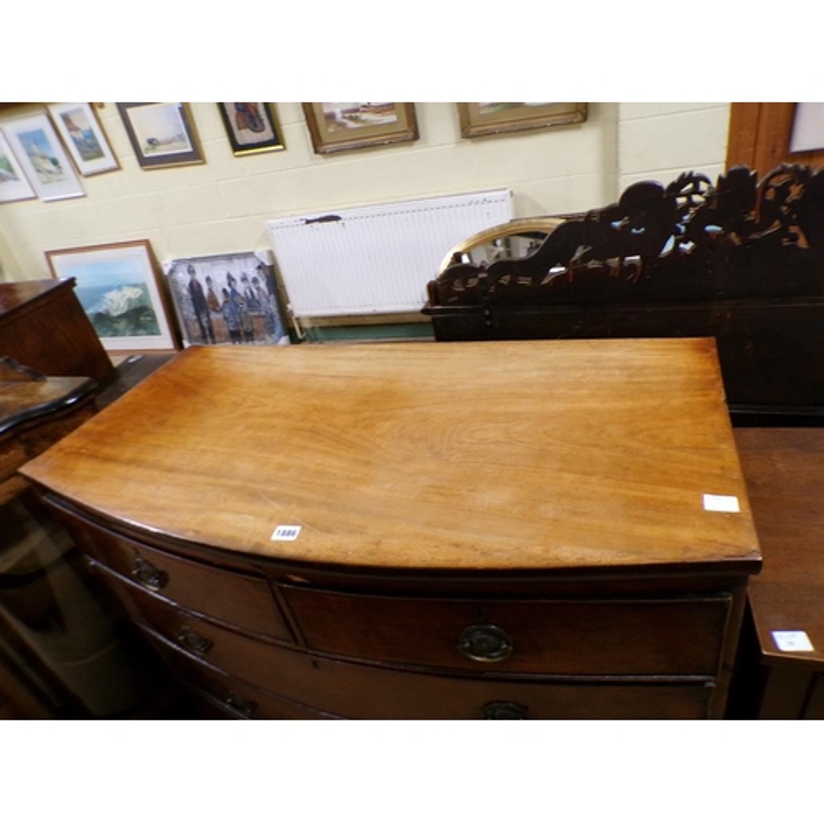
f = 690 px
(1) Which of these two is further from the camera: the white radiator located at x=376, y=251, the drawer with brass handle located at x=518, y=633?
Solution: white radiator
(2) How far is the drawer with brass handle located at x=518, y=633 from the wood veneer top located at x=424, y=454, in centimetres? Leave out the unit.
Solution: 26.9
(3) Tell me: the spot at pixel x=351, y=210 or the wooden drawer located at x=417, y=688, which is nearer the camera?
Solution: wooden drawer located at x=417, y=688
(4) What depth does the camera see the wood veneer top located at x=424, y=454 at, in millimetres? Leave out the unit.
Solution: 970
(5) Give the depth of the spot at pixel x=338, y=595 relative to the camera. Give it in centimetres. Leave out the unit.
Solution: 89.7
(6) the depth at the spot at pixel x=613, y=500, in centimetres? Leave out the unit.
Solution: 83.3
